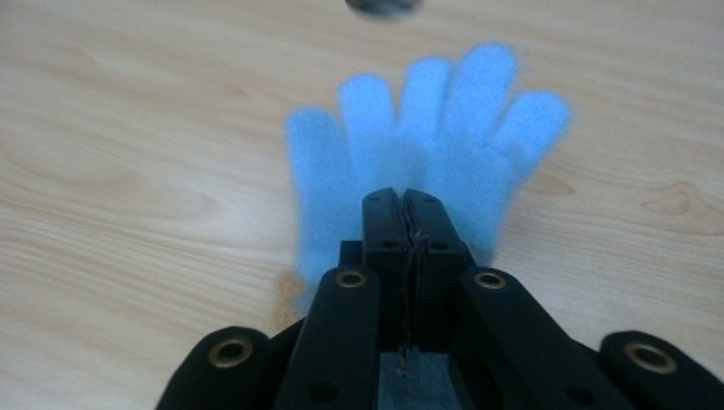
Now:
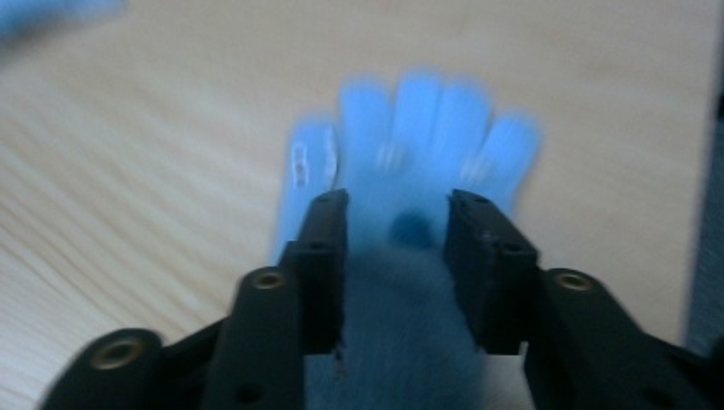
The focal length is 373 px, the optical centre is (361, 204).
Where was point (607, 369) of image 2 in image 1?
on the gripper
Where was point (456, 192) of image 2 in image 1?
moved
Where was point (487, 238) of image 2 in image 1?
on the gripper
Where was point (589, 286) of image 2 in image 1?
on the gripper
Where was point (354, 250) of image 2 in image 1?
moved
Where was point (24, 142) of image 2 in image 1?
out of view
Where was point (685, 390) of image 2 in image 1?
on the gripper
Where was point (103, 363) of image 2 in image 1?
on the gripper
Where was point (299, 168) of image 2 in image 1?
moved
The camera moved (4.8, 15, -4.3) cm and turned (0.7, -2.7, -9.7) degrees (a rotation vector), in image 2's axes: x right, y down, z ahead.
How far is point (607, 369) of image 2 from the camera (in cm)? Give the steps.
In image 1: it moves with the camera, so can't triangulate
Depth by eye ≈ 4.9 cm
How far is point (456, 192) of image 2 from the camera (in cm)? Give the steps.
In image 1: it moved, so can't triangulate
Depth by eye ≈ 10.0 cm
